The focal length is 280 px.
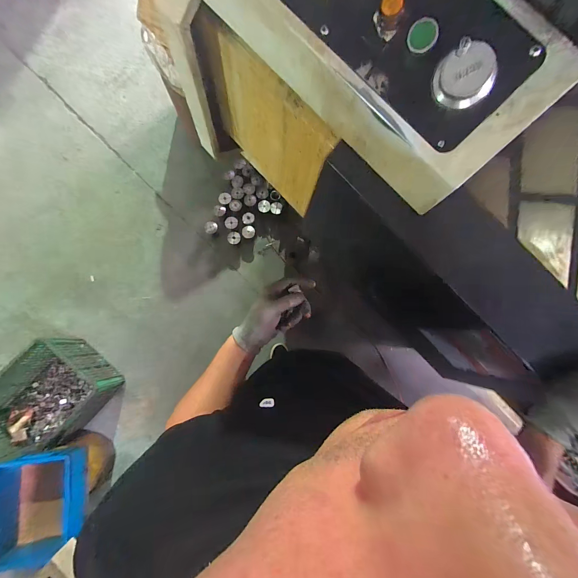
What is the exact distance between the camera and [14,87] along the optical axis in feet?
5.49

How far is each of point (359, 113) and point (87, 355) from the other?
1578 mm

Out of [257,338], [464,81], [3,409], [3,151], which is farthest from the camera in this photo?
[3,151]

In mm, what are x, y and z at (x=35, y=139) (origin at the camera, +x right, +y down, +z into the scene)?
(-1477, -873, 1627)

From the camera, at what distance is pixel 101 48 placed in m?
1.73

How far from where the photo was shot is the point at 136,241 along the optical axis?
60.52 inches

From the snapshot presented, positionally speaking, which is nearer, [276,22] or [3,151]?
[276,22]

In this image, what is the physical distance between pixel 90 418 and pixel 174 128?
1.57m

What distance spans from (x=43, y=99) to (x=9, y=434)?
1854 mm

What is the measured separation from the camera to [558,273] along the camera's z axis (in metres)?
0.39

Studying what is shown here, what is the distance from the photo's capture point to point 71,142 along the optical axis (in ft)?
5.35

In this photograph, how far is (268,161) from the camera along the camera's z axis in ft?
2.28

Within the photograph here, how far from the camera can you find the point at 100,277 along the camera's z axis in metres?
1.54

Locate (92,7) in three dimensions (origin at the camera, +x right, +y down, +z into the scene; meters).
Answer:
(-1.226, -1.753, 1.740)

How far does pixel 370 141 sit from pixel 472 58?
12.2 centimetres

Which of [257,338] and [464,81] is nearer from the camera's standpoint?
[464,81]

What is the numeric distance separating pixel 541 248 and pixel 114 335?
175.2cm

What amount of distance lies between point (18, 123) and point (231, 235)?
4.835 ft

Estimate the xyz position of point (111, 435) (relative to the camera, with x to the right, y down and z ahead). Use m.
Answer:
(-0.910, 0.755, 1.435)

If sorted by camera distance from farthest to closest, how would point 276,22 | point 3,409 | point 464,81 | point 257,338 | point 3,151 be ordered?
point 3,151 → point 3,409 → point 257,338 → point 276,22 → point 464,81

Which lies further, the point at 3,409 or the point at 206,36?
the point at 3,409

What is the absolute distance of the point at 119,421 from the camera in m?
1.46

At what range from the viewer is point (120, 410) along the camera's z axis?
1467 millimetres
